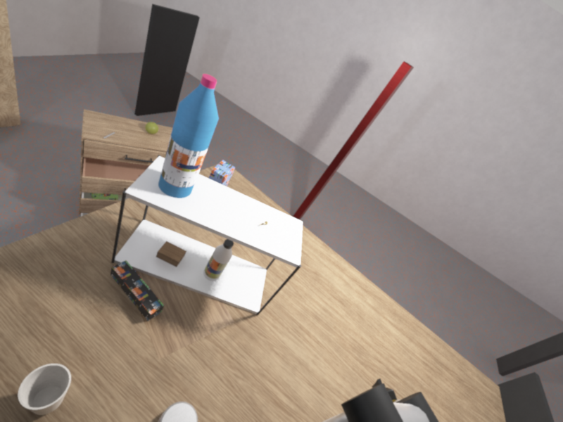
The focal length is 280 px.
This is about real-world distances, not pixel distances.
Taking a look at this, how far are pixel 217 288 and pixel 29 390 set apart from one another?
48.1 cm

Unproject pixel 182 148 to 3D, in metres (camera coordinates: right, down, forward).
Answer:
(-0.226, -0.142, 0.631)

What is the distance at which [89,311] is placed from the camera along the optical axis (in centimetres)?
71.9

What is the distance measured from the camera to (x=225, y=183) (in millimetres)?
1179

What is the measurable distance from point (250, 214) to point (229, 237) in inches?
4.70

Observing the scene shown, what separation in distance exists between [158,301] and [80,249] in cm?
29.0

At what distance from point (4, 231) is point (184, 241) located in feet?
4.00

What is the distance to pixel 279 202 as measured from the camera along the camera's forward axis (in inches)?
110.57

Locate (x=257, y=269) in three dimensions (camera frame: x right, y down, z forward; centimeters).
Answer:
(-9.3, 22.2, 105.8)

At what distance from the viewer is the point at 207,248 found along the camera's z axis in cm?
101.6

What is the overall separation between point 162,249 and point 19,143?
1.81 meters

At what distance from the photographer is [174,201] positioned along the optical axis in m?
0.71

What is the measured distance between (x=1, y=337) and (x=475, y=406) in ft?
5.12

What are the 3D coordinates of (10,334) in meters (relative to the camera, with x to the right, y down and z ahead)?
(-0.608, 0.277, 0.620)

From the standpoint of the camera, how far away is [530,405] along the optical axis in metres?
1.09

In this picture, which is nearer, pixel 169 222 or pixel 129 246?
pixel 129 246

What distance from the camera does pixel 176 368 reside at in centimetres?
72.3

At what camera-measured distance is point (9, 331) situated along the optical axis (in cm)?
62.2

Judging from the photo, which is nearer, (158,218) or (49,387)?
(49,387)

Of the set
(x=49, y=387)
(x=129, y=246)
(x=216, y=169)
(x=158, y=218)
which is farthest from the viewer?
(x=216, y=169)

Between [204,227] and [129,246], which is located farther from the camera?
[129,246]

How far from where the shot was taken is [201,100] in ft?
1.90

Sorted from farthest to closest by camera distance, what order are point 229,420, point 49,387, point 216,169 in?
1. point 216,169
2. point 229,420
3. point 49,387
